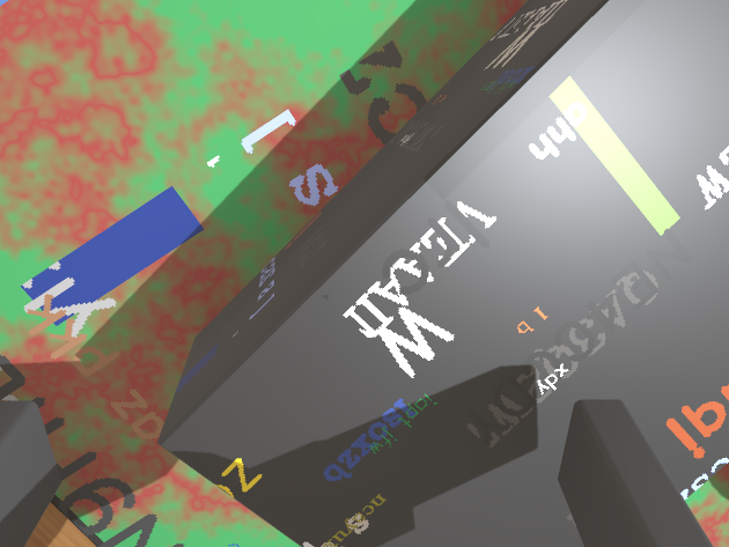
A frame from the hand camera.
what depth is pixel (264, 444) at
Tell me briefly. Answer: The depth is 134 mm.
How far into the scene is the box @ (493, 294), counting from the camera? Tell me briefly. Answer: Approximately 131 mm.
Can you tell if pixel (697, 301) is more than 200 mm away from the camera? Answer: no
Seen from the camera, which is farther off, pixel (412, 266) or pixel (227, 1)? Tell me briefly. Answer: Pixel (227, 1) is the more distant one.
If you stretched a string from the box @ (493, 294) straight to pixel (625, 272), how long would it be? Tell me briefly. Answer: Around 32 mm.
